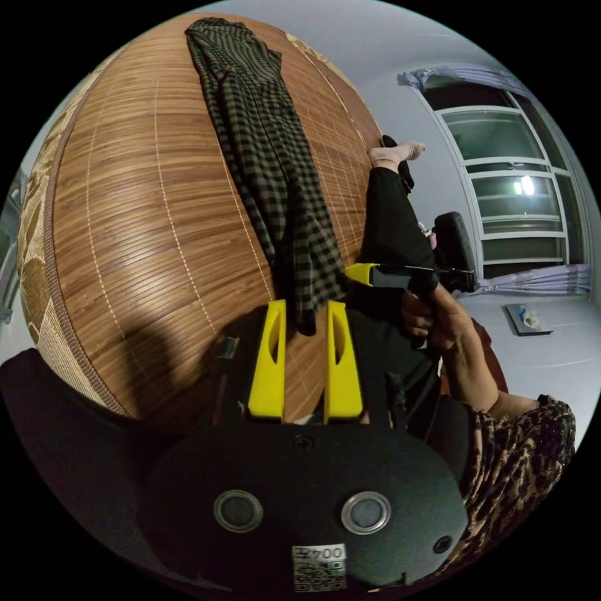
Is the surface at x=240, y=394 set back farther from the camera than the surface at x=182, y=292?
no
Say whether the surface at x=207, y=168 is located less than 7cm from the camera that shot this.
no
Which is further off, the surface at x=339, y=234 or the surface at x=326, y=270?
surface at x=339, y=234
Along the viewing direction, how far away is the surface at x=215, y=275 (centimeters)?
14.6
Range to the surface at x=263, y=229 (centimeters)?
17.7
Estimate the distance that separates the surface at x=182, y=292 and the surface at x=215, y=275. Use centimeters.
3.3
